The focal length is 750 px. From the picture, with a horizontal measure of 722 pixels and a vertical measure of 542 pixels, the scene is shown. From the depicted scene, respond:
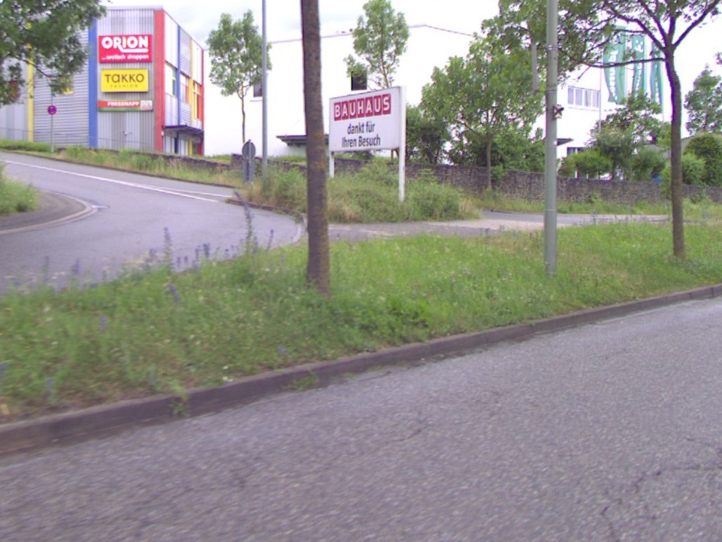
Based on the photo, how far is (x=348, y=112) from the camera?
20.7 meters

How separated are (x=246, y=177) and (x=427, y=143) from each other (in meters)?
10.2

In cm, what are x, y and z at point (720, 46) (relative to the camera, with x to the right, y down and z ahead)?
(995, -611, 2244)

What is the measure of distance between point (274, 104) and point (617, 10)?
30.4m

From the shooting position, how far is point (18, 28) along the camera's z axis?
13789 millimetres

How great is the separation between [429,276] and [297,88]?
115 ft

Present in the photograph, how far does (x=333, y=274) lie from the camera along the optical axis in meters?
8.80

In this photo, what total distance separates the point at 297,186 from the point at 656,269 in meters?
8.19

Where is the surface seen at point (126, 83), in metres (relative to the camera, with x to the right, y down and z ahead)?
(-16.02, -12.34, 48.68)

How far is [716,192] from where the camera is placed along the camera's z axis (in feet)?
143

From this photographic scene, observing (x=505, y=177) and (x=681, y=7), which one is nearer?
(x=681, y=7)

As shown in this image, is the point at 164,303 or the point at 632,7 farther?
the point at 632,7

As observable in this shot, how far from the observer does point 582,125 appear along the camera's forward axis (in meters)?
52.5

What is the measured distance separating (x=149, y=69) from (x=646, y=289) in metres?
43.6

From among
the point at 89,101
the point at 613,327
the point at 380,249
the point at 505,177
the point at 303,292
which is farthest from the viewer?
the point at 89,101

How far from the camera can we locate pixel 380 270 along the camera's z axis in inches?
369

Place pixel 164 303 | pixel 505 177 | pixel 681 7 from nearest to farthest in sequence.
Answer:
pixel 164 303 → pixel 681 7 → pixel 505 177

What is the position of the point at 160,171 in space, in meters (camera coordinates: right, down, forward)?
(-9.10, -4.28, 32.82)

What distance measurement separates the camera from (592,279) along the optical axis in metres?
11.7

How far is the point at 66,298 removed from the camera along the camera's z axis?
611 cm

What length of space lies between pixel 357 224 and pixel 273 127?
95.9 ft

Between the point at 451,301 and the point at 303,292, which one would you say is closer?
the point at 303,292

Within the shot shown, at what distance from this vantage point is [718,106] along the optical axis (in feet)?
162
